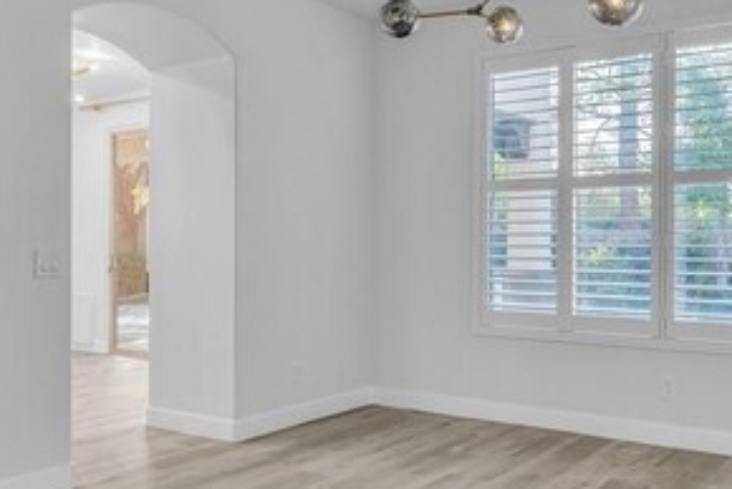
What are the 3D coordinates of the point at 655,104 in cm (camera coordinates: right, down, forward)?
(176, -84, 478)

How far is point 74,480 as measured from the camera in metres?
4.02

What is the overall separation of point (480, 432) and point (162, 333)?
217 cm

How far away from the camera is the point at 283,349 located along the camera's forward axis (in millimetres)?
5267

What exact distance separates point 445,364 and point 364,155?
166cm

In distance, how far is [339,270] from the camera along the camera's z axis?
5723mm

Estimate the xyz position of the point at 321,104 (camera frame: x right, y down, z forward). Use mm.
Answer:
(-295, -964, 5620)

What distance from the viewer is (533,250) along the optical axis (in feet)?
17.3

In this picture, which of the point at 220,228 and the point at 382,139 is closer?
the point at 220,228

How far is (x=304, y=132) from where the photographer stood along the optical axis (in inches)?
215

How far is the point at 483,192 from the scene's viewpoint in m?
5.51

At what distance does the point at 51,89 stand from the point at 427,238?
279cm

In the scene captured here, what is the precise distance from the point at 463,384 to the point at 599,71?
2.31 metres

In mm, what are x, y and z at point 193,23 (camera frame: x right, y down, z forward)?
(-970, -1244, 4658)

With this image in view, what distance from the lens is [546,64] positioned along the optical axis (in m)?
5.26

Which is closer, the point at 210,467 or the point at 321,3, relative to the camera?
the point at 210,467

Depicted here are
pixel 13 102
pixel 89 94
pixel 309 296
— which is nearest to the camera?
pixel 13 102

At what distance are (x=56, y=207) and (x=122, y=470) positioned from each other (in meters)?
1.43

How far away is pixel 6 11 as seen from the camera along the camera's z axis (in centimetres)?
373

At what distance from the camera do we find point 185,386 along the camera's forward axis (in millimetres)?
5148

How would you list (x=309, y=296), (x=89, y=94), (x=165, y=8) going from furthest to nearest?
(x=89, y=94), (x=309, y=296), (x=165, y=8)

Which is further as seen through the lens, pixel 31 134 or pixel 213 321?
pixel 213 321

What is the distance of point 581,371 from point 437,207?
156 centimetres
